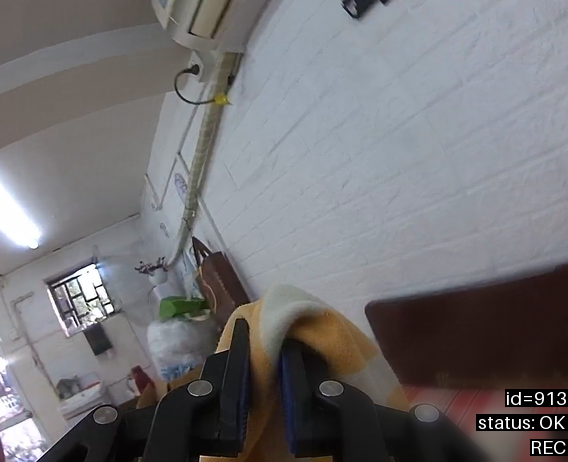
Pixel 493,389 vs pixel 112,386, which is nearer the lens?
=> pixel 493,389
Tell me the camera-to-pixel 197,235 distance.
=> 1.53 m
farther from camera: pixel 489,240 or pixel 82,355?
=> pixel 82,355
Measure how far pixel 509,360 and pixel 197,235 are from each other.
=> 1.42 m
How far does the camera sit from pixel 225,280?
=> 1.28 m
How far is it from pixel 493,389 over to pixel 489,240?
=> 0.31 m
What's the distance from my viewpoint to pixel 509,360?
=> 0.46 m
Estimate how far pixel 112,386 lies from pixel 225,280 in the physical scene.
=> 1.77 m
